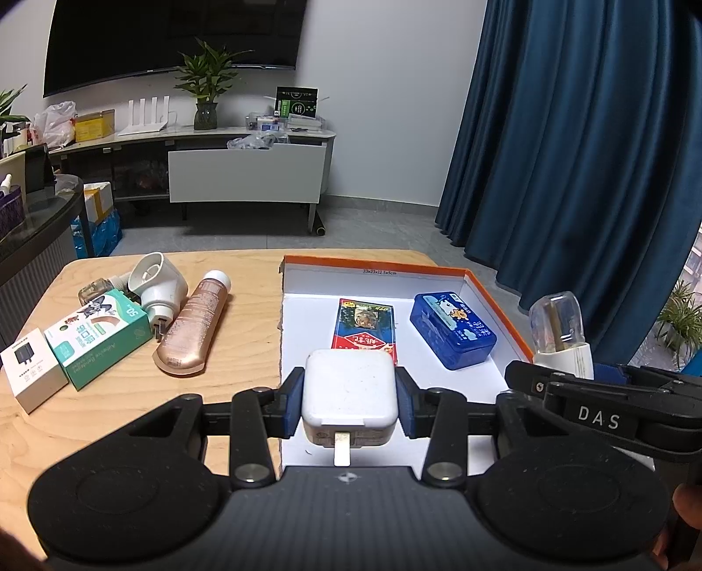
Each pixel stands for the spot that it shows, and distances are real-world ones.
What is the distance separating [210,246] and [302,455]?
3.795ft

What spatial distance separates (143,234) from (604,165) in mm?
1790

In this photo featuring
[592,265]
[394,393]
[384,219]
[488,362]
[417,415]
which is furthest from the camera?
[384,219]

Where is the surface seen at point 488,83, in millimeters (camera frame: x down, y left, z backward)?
(-1023, -659, -1200)

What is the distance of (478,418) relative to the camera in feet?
0.304

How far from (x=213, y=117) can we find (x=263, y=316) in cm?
121.3

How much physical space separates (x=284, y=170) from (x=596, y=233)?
1.136 m

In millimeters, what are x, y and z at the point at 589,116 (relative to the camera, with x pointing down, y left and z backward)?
(-634, -827, -767)

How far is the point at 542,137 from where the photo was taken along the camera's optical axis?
3.299 feet

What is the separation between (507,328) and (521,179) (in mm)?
1166

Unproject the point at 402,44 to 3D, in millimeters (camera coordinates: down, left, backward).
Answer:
(-1241, -261, -1223)

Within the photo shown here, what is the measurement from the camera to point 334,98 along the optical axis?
1374 millimetres

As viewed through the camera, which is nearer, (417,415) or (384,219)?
(417,415)

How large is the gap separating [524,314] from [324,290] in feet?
3.427

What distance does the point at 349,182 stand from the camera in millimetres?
1671

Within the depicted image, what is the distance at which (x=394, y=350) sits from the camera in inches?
11.52

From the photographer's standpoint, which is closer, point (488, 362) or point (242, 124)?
point (488, 362)

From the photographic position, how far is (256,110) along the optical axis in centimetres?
134.2

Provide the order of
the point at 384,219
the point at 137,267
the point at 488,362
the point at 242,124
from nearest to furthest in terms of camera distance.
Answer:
the point at 137,267 → the point at 488,362 → the point at 242,124 → the point at 384,219

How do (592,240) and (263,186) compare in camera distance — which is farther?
(263,186)

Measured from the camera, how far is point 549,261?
1.021 metres

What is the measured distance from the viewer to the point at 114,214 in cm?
106.6

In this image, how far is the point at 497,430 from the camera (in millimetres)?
86
